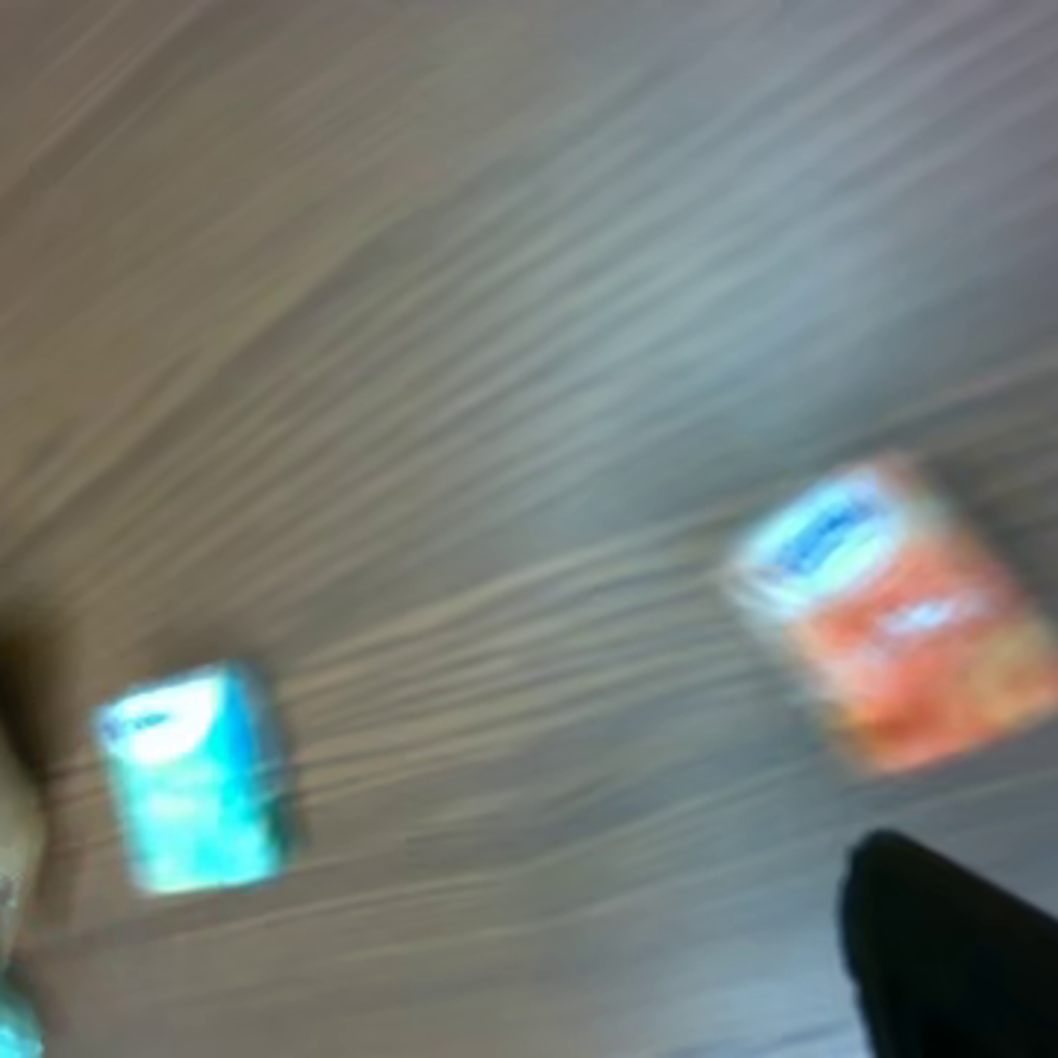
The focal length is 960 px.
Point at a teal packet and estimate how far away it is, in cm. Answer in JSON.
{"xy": [180, 733], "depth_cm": 33.5}
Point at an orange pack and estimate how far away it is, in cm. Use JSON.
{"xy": [897, 612], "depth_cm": 24.0}
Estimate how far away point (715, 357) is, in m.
0.28
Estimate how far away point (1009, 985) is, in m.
0.07
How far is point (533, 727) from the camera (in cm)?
31.4
